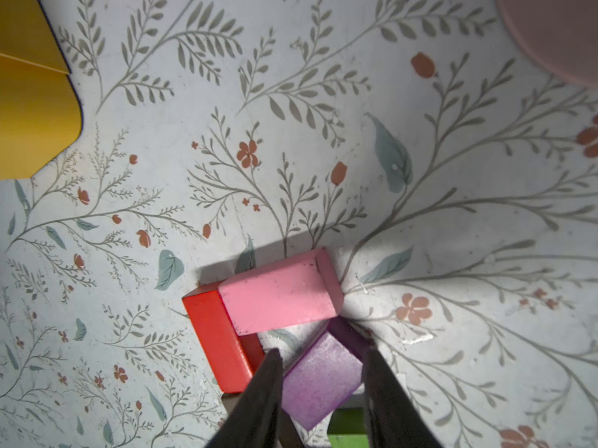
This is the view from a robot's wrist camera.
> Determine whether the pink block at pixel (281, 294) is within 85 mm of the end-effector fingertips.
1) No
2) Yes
2) Yes
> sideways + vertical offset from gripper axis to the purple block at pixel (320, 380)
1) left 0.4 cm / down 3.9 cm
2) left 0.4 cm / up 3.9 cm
1) left 0.4 cm / down 3.9 cm
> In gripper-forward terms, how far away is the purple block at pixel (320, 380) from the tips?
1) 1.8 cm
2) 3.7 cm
1) 1.8 cm
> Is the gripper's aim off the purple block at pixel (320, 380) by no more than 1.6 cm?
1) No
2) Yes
1) No
